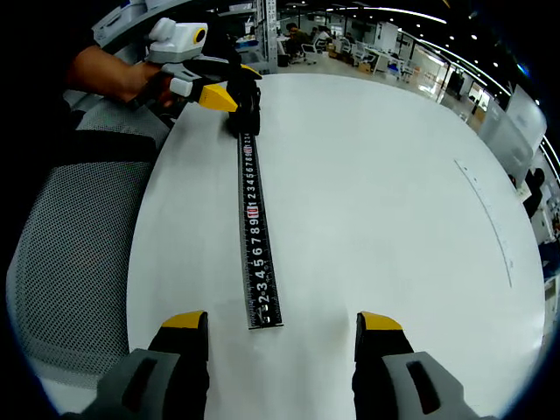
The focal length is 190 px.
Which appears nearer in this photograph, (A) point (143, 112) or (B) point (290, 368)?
(B) point (290, 368)

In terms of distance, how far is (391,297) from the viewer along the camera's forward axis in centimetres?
14.2

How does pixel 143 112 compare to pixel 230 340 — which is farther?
pixel 143 112

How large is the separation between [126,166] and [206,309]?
9.81 inches

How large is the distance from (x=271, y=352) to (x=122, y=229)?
23.8 cm

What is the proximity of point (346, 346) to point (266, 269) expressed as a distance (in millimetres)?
96

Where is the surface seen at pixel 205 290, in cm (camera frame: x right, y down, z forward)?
(-6.9, 6.1, 14.9)

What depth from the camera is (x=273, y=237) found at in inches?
6.82

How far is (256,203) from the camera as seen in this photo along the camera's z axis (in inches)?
7.29

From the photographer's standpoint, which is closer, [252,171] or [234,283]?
[234,283]

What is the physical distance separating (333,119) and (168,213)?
295 millimetres

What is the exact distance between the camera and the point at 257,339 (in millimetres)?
129

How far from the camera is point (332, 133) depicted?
0.256 metres

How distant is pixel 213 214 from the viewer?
187 mm

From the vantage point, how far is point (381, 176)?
213 mm

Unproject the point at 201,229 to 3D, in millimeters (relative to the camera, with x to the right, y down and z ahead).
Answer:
(-83, 7, 179)

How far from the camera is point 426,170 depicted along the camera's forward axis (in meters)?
0.227

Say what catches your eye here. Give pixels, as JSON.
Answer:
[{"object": "mesh chair", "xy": [71, 254]}]
